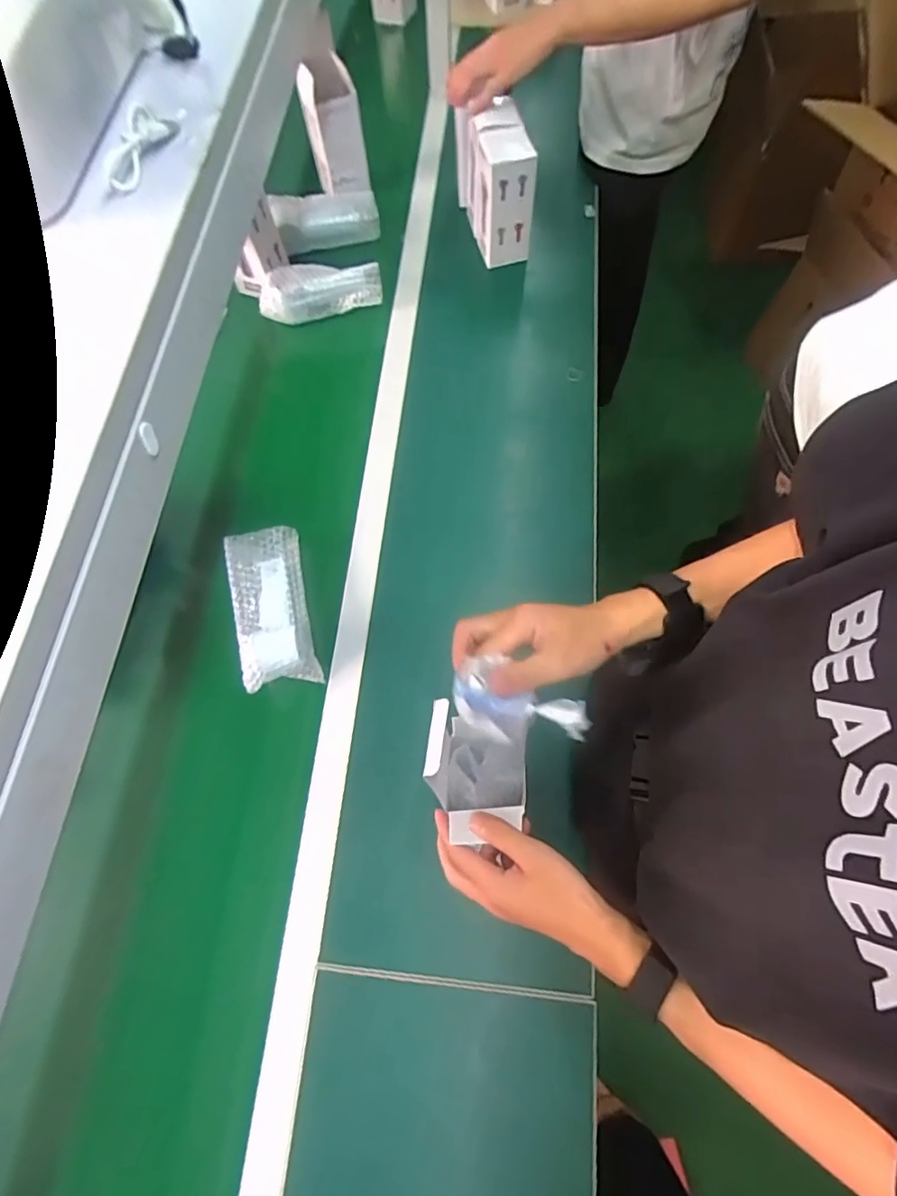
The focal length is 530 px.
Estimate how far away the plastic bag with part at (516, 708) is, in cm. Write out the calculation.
Opposite edges: (454, 677), (587, 731)
Actual size: about 9.8 cm
Apparent size = sqrt((587 - 454)^2 + (731 - 677)^2) = 144 px
Distance = focal length * actual size / apparent size = 530 * 9.8 / 144 = 36.1 cm
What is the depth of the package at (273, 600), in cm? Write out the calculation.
Opposite edges: (261, 529), (282, 678)
Actual size: about 19.5 cm
Apparent size = sqrt((282 - 261)^2 + (678 - 529)^2) = 150 px
Distance = focal length * actual size / apparent size = 530 * 19.5 / 150 = 68.9 cm
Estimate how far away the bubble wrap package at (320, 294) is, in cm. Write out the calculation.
Opposite edges: (259, 297), (383, 293)
Actual size: about 19.9 cm
Apparent size = sqrt((383 - 259)^2 + (297 - 293)^2) = 124 px
Distance = focal length * actual size / apparent size = 530 * 19.9 / 124 = 85.1 cm
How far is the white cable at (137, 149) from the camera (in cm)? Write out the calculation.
Opposite edges: (146, 107), (109, 195)
Actual size: about 5.7 cm
Apparent size = sqrt((146 - 109)^2 + (195 - 107)^2) = 95 px
Distance = focal length * actual size / apparent size = 530 * 5.7 / 95 = 31.8 cm
